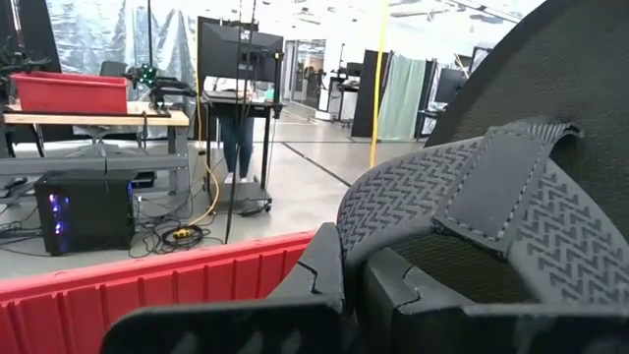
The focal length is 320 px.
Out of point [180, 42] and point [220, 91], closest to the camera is point [220, 91].
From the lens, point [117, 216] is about 2.0 metres away.
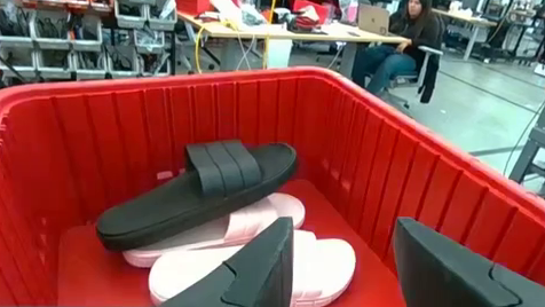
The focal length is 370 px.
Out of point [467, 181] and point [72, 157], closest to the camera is point [467, 181].
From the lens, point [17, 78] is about 1.9 metres away.
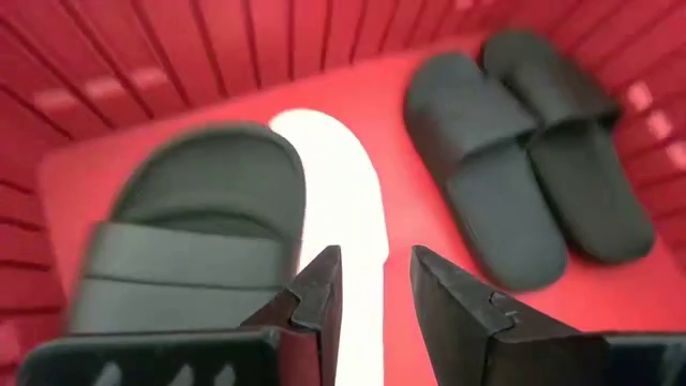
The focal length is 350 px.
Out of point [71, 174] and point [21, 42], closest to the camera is point [21, 42].
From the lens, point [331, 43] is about 0.3 metres away.
